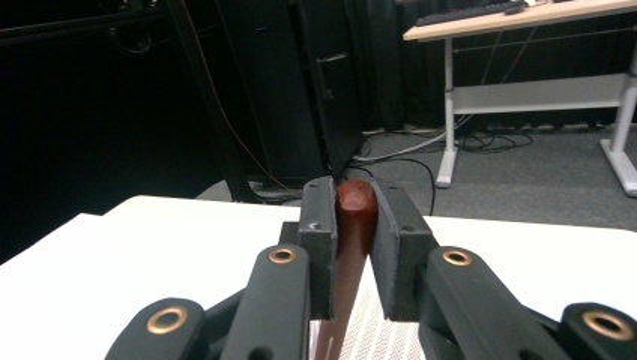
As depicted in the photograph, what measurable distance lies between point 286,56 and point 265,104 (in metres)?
0.239

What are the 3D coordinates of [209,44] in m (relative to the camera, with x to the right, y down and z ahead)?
(-0.465, -0.583, 1.396)

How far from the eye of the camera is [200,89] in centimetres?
142.4

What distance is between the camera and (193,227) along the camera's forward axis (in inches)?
18.59

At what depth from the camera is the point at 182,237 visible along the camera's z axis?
1.488 feet

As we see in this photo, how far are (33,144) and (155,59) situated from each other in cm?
55.7

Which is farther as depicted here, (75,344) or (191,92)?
(191,92)

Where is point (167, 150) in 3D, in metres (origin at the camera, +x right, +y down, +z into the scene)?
(-0.652, -0.126, 1.411)

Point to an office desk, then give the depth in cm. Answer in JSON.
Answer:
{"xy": [517, 20], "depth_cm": 115.7}

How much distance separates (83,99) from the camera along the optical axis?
1.101 metres

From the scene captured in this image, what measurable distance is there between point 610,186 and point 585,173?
13.4cm

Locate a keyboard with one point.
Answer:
(469,11)

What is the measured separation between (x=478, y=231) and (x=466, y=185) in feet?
4.661

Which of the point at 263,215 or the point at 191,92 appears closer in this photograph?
the point at 263,215

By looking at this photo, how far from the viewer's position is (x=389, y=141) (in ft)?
7.405

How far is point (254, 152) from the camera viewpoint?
5.412 feet

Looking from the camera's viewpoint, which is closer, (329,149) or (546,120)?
(329,149)

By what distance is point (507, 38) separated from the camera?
1751mm

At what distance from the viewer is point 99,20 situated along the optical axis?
3.425 feet

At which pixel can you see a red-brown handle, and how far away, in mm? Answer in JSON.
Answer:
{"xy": [356, 215], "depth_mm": 92}
